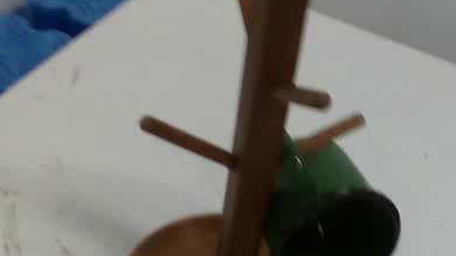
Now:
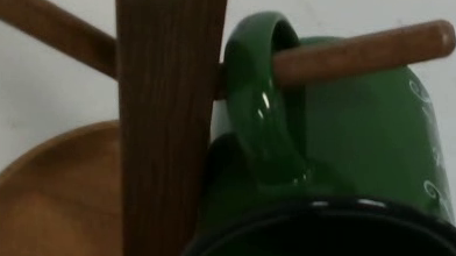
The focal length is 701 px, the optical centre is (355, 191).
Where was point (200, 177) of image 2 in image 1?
[264, 210]
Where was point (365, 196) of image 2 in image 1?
[347, 188]
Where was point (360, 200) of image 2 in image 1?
[346, 190]
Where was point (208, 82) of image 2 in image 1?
[276, 157]
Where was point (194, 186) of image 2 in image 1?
[262, 216]
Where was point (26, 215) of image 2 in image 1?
out of view
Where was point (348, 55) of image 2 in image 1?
[325, 135]
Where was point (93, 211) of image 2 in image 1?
out of view
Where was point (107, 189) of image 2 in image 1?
out of view
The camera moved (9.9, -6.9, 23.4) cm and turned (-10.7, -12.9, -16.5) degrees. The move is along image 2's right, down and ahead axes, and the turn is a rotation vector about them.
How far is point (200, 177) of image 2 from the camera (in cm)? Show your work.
Same point in image 1: (264, 210)
Lens distortion: small
With the camera's turn undone = (264, 210) rotated by (10.7, 12.9, 16.5) degrees = (438, 75)
Disparity in x = 438 - 200 = 238 px
Pixels from centre = 438 - 355 = 83 px
Depth = (focal length * move right - pixels from centre * move ahead) / disparity = (701 * 9.9 - 83 * 23.4) / 238 = (6939.9 - 1942.2) / 238 = 4997.7 / 238 = 21.0 cm
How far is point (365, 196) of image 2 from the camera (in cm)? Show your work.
Same point in image 1: (347, 188)
Lens distortion: small
With the camera's turn undone = (347, 188) rotated by (10.7, 12.9, 16.5) degrees = (527, 76)
Disparity in x = 527 - 365 = 162 px
Pixels from centre = 527 - 355 = 172 px
Depth = (focal length * move right - pixels from centre * move ahead) / disparity = (701 * 9.9 - 172 * 23.4) / 162 = (6939.9 - 4024.8) / 162 = 2915.1 / 162 = 18.0 cm
